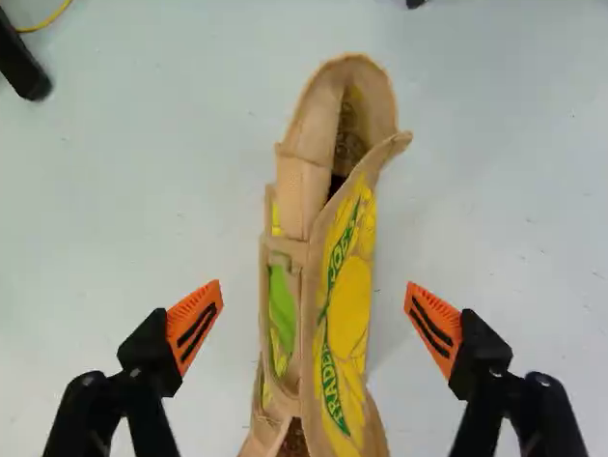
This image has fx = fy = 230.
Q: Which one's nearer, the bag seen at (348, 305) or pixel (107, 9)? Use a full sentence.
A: Depth-wise, of the bag seen at (348, 305) and pixel (107, 9), the nearer is the bag seen at (348, 305).
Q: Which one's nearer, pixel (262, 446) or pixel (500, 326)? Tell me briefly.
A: Depth-wise, of pixel (262, 446) and pixel (500, 326), the nearer is pixel (262, 446).
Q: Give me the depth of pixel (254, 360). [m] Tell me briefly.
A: Along the camera's viewing axis, pixel (254, 360) is 0.502 metres out.
